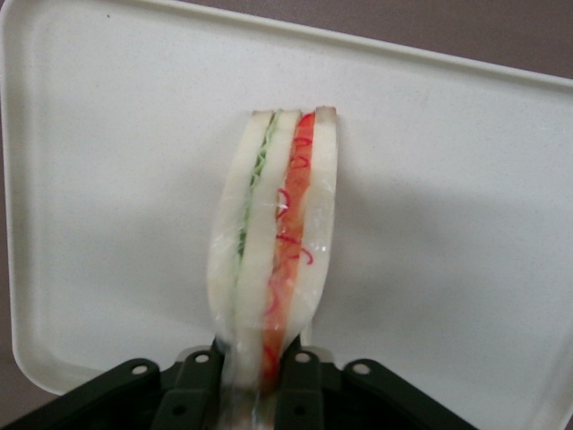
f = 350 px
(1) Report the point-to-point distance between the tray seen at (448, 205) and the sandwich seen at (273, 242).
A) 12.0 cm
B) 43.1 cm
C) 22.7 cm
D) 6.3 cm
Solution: A)
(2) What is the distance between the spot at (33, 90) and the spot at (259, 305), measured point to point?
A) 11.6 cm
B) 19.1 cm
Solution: B)
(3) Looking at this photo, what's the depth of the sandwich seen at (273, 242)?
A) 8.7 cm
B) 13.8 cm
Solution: B)
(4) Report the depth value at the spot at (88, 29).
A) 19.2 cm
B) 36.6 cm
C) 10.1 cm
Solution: A)
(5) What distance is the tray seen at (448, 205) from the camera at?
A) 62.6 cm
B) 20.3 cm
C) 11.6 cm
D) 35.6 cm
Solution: B)
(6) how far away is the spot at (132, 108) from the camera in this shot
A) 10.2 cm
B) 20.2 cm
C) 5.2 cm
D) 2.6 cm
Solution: B)
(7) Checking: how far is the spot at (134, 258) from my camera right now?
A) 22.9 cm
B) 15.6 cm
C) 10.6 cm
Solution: A)
